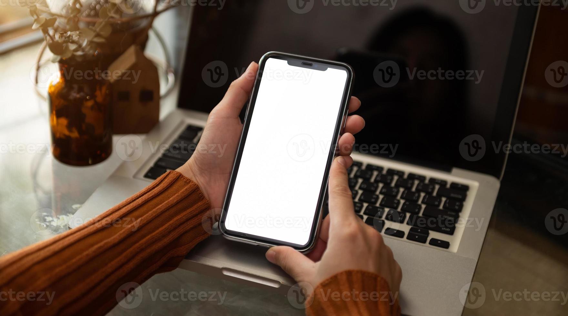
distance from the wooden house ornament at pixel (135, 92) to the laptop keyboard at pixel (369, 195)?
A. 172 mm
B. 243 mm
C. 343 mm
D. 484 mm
B
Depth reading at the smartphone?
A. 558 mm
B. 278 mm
A
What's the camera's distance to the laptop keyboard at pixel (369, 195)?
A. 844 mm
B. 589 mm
B
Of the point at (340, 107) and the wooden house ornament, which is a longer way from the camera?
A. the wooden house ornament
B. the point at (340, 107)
A
